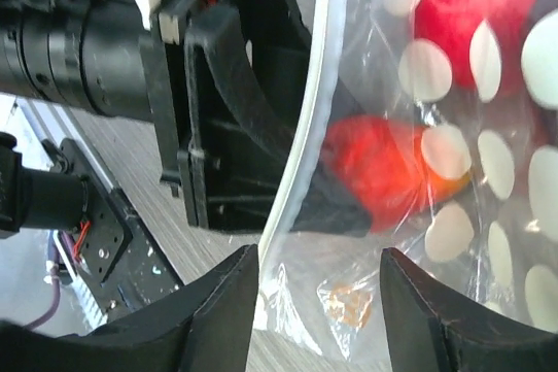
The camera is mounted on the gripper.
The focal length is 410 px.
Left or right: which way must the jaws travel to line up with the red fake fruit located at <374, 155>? For the red fake fruit located at <374, 155>, it's right.
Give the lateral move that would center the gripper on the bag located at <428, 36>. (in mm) From here, 48 millimeters to the right.
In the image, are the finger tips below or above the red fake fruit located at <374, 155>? The finger tips appear below the red fake fruit located at <374, 155> in the image.
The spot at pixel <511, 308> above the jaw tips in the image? No.
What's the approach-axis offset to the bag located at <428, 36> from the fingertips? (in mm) 87 millimeters ahead.
